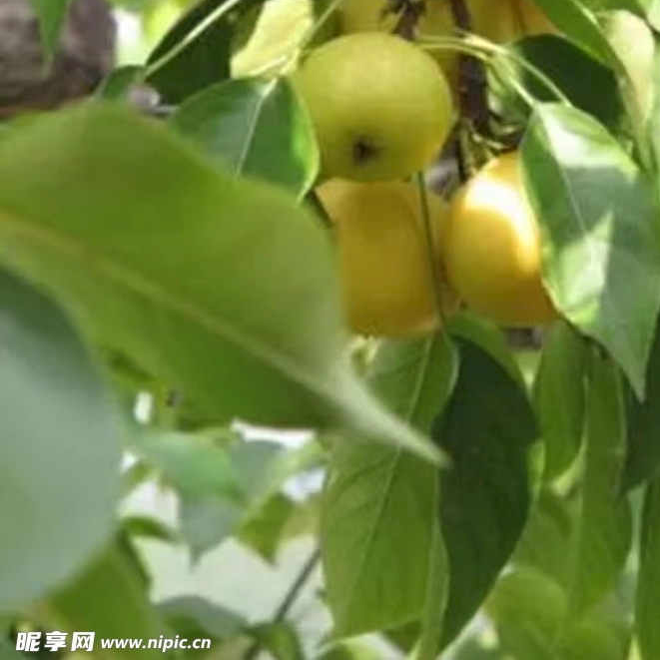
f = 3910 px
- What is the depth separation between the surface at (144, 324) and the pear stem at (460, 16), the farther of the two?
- Approximately 31.8 centimeters
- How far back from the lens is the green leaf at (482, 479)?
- Approximately 121.1 centimeters
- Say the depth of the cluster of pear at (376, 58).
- Approximately 113.3 centimeters
